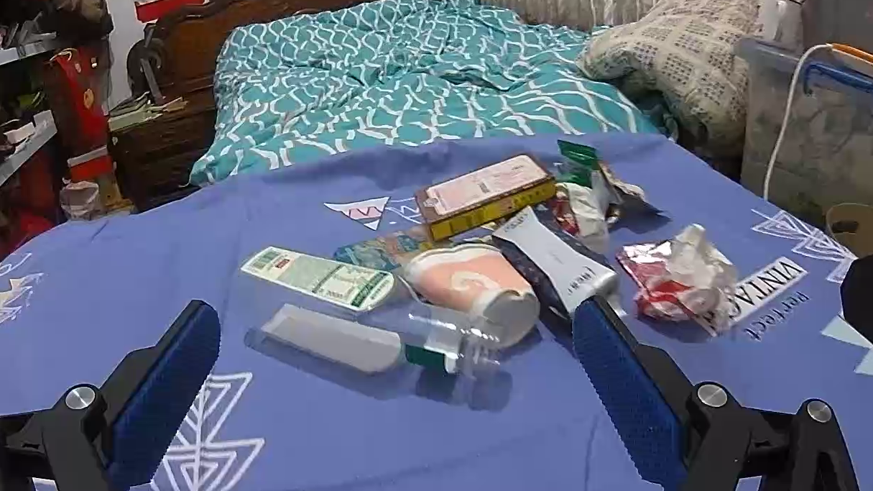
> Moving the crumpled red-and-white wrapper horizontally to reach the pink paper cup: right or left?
left
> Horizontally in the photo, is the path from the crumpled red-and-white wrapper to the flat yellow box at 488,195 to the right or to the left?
left
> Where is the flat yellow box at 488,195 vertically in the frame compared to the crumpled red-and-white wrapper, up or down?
up
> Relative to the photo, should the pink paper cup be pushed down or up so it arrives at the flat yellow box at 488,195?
up
